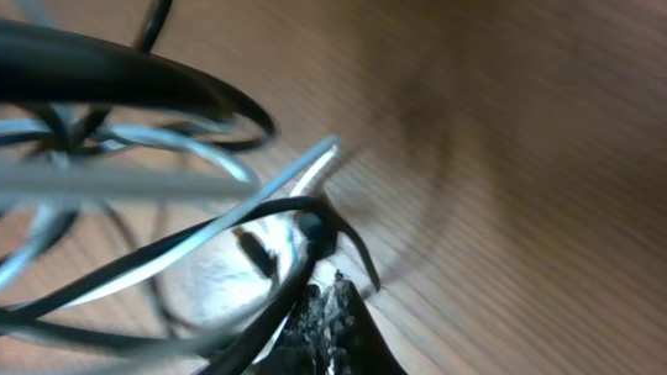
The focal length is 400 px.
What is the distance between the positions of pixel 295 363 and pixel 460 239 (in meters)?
0.134

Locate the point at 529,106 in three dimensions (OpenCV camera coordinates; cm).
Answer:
(8.4, -3.5, 17.4)

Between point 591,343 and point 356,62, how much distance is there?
6.25 inches

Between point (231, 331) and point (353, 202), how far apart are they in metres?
0.097

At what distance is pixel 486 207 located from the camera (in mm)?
179

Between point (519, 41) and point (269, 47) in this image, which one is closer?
point (519, 41)

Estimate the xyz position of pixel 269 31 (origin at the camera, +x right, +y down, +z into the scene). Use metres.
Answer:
(-0.033, -0.082, 0.208)

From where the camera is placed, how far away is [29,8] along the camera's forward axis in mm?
256

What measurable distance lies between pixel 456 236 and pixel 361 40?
103mm

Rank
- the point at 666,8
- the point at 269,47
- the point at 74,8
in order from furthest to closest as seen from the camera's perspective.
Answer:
the point at 74,8, the point at 269,47, the point at 666,8

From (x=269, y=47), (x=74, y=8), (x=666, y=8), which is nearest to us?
(x=666, y=8)

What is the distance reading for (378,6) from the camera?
0.192 metres

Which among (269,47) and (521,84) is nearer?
(521,84)

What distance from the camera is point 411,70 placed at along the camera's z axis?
0.188 metres

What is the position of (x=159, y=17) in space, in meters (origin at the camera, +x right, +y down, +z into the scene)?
(-0.101, -0.099, 0.227)

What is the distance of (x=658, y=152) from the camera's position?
0.162 metres

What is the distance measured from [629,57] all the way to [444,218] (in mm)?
99

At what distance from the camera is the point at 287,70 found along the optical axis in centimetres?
20.5

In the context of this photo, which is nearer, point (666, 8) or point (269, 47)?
point (666, 8)

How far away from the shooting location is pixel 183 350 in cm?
22.1

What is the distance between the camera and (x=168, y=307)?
0.224 meters

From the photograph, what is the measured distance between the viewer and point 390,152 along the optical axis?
0.623 feet
